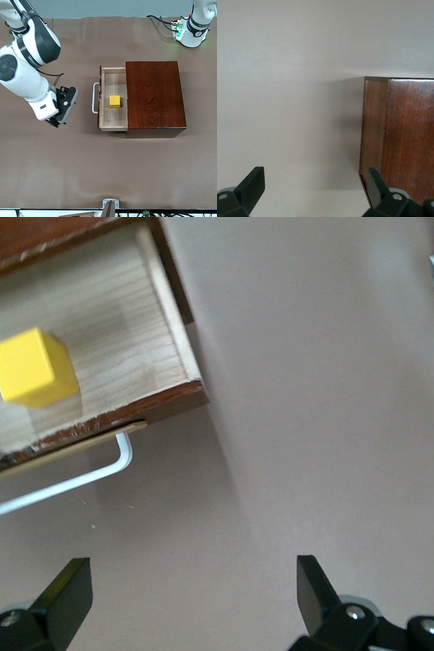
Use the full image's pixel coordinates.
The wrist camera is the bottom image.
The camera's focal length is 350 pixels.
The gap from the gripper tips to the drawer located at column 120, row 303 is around 10.7 in.
